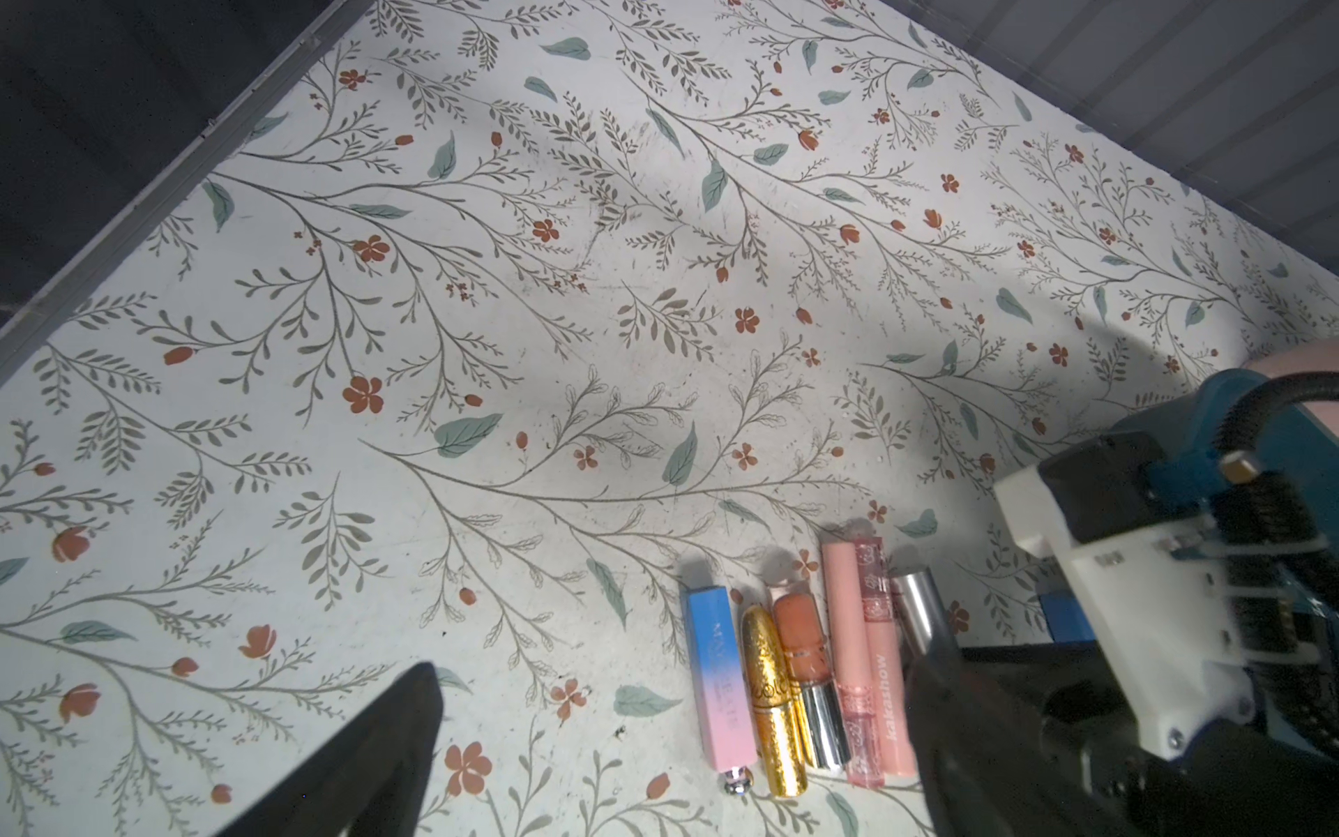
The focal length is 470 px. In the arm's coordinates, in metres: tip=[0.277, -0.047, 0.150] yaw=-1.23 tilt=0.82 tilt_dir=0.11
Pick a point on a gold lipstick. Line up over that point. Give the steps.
Gold lipstick: at (764, 660)
Where the gripper would land: (600, 628)
Offset right in the picture ≈ 0.074 m
Offset up in the picture ≈ -0.013 m
Picture right, in the arm's axes = (cos(yaw), sin(yaw)) = (cos(-1.23), sin(-1.23)) = (0.334, -0.942)
Picture up, in the arm's axes = (-sin(yaw), cos(yaw)) = (0.942, 0.334)
Move = offset right · picture right + offset up · picture up = 0.074 · (0.334, -0.942) + (-0.013) · (0.942, 0.334) = (0.012, -0.074) m
Target = tip + move = (0.277, -0.047) + (0.012, -0.074) = (0.289, -0.121) m
Length of the move = √(0.012² + (-0.074)²) = 0.075 m
Lined up already (within 0.02 m)? 0.075 ≥ 0.02, so no
